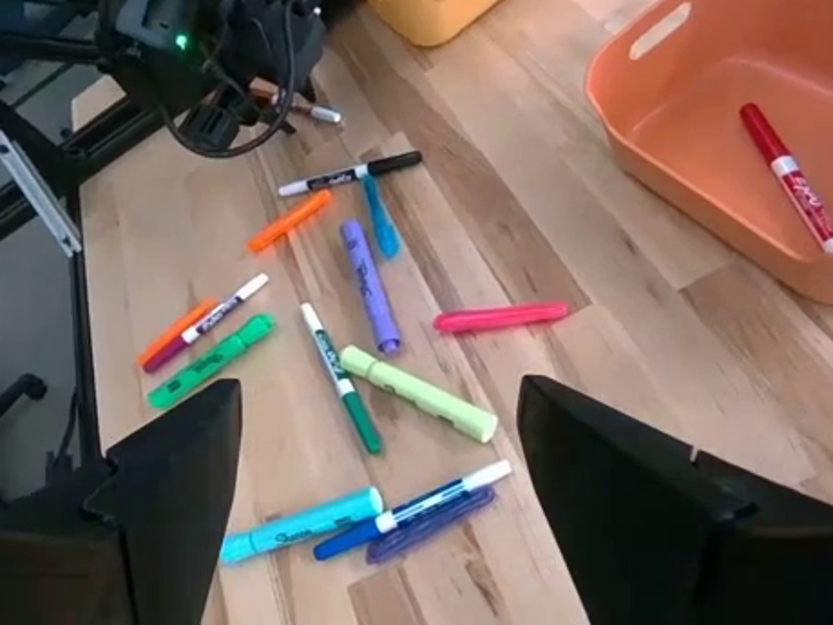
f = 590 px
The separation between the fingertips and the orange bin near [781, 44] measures 42 centimeters.
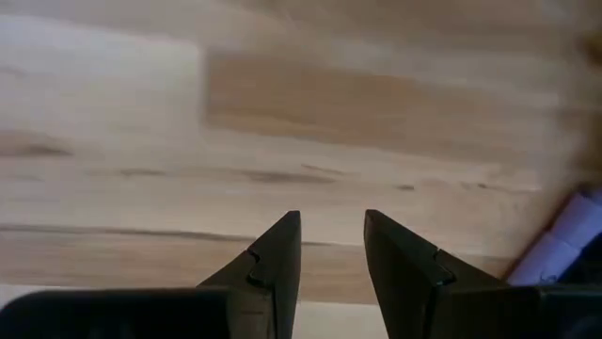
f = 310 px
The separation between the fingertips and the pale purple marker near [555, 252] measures 14 centimeters.
